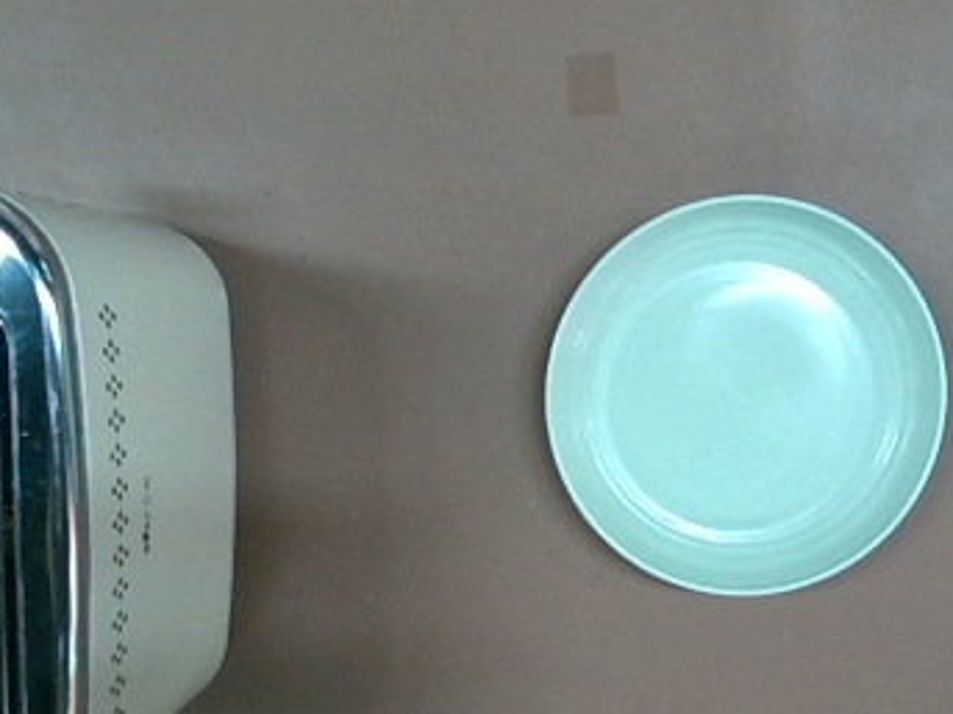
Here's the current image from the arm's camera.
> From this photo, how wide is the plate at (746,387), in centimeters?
19.9
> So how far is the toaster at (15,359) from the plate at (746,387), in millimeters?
326
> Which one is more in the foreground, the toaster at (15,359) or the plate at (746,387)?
toaster
